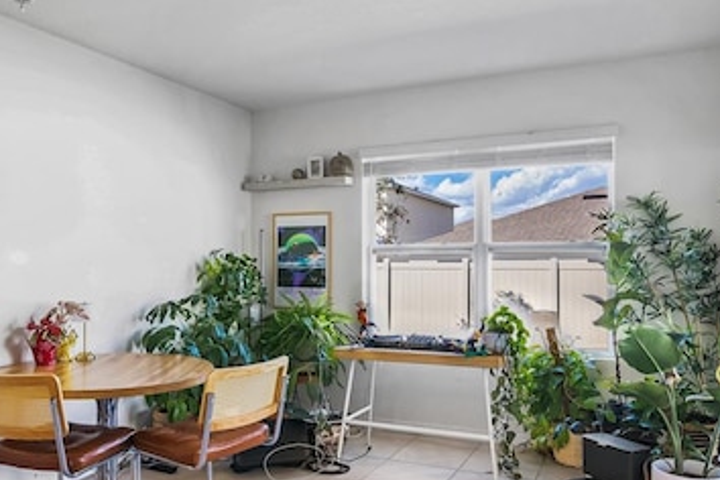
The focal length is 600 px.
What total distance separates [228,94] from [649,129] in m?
2.94

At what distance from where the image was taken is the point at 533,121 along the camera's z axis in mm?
4082

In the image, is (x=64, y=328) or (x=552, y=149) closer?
(x=64, y=328)

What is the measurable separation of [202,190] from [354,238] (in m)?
1.20

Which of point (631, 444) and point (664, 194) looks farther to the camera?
point (664, 194)

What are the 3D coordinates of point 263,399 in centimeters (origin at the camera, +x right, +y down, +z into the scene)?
(-44, 73, 272)

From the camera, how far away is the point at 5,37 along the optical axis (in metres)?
3.20

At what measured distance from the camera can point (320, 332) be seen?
397 centimetres

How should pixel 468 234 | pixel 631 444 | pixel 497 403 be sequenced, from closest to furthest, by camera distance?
pixel 631 444
pixel 497 403
pixel 468 234

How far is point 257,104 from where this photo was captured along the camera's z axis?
16.1ft

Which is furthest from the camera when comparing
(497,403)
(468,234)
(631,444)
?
(468,234)

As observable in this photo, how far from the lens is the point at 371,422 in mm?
4420

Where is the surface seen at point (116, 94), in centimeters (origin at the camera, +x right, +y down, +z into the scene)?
(-153, -91, 385)

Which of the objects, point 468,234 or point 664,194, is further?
point 468,234

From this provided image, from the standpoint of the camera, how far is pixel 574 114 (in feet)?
13.1

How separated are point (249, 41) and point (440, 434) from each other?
2.88 meters

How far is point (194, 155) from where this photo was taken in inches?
176

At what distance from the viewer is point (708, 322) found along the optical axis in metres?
3.53

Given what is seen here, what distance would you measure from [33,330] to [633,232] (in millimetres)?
3496

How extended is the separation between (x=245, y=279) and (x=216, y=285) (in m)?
0.21

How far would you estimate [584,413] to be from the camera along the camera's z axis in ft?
12.0

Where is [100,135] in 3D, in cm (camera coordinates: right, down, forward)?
(-158, -63, 372)

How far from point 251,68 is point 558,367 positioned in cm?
274
